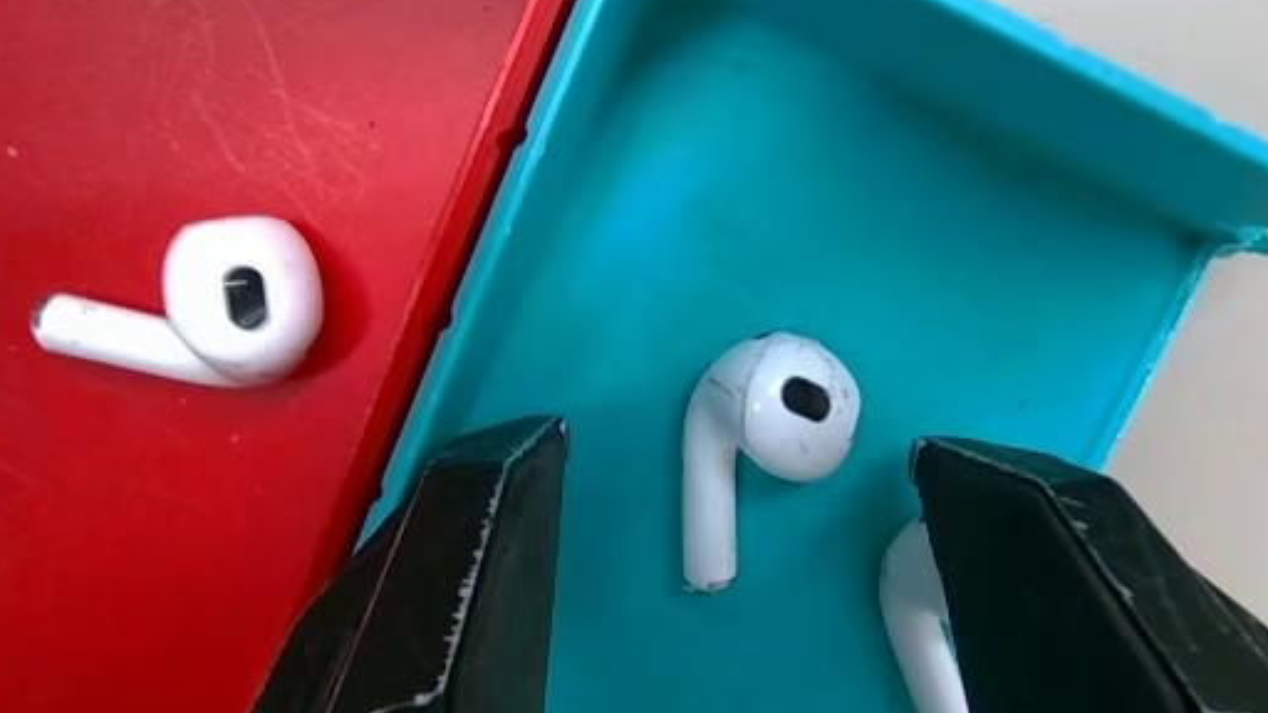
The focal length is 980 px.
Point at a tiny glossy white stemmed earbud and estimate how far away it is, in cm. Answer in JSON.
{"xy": [243, 288], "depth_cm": 10.2}
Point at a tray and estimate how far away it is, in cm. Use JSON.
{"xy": [798, 137], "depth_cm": 10.8}
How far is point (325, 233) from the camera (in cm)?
11.0
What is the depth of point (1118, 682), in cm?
6.6
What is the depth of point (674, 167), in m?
0.108
